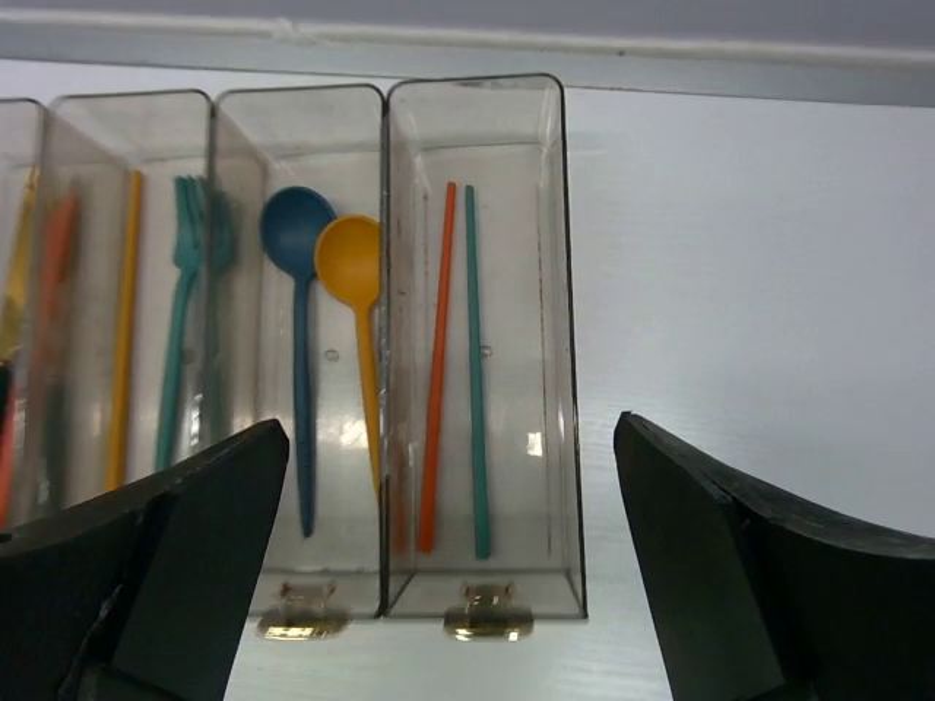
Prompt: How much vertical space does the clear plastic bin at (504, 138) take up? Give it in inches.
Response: 2.3 in

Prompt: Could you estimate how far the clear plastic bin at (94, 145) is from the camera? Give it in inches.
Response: 11.5 in

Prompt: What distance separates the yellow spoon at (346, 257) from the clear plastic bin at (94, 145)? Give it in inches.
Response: 5.6 in

